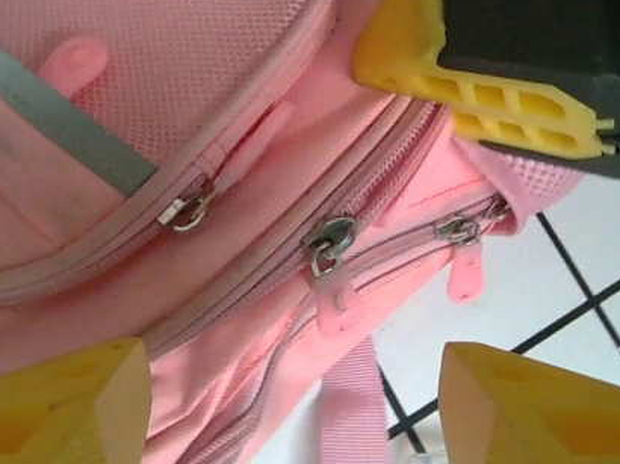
What's the left-right separation from the fingertips to the pink strap located at 351,439 in metres?
Answer: right 0.025 metres
With 0.04 metres more along my pointing direction, would I still be short of the pink strap located at 351,439? (Y/N)
Answer: Y
